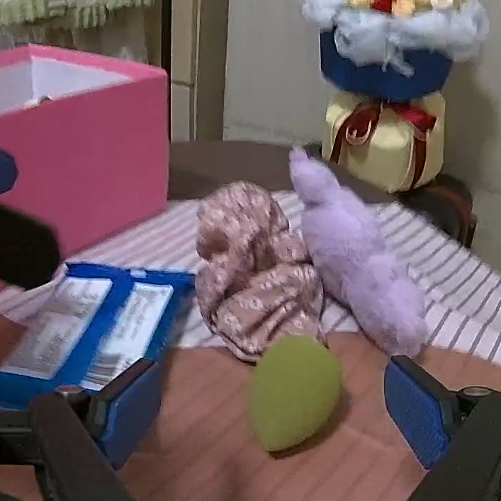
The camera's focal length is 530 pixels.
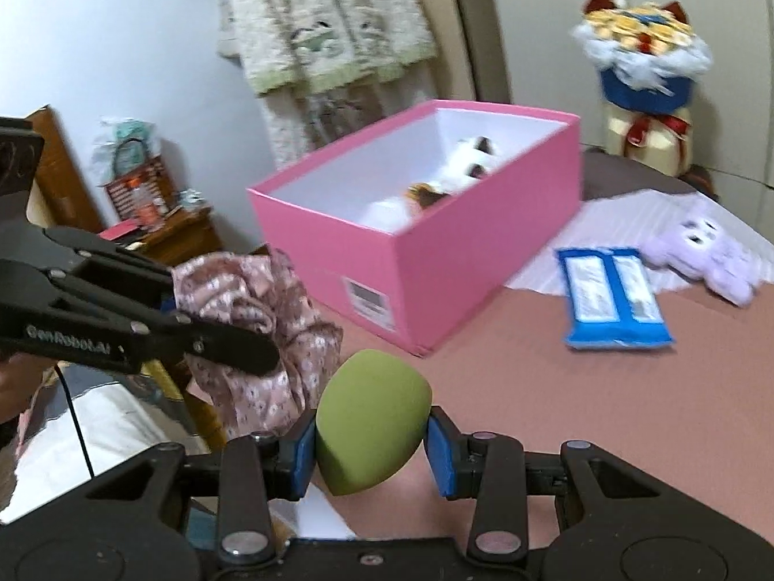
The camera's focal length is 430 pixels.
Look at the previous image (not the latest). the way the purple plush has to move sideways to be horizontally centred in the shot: left.
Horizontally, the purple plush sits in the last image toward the right.
